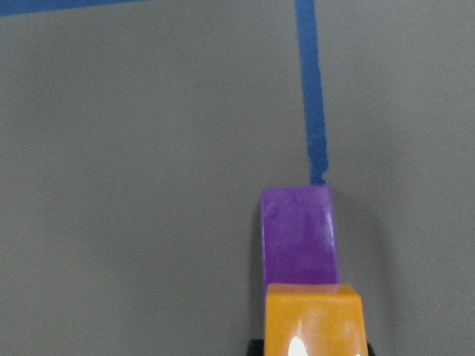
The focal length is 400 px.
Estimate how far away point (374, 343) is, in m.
0.196
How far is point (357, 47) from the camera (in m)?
0.202
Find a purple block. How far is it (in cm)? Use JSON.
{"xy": [297, 235], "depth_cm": 17.2}
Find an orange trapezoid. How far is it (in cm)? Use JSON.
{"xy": [313, 319], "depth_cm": 13.3}
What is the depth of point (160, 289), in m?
0.202
